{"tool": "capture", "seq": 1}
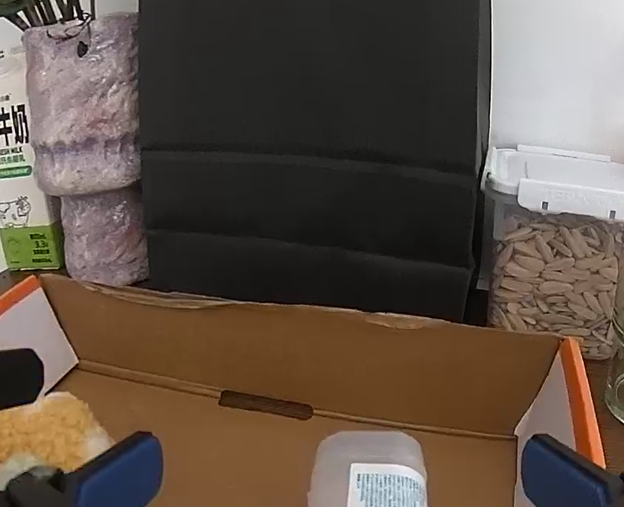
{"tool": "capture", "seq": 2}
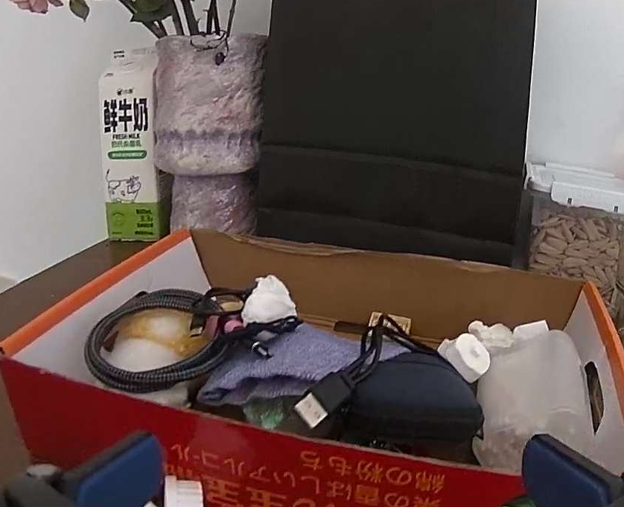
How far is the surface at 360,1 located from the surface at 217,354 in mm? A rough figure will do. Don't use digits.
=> three hundred forty-nine millimetres
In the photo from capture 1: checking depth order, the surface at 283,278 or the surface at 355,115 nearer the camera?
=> the surface at 355,115
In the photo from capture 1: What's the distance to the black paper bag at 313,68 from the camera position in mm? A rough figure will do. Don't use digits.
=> three hundred forty-four millimetres
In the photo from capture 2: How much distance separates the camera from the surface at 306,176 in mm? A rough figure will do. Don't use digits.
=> five hundred thirty-five millimetres
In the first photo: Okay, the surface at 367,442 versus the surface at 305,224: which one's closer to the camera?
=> the surface at 367,442
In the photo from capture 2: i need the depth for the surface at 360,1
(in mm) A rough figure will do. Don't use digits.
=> four hundred seventy-three millimetres
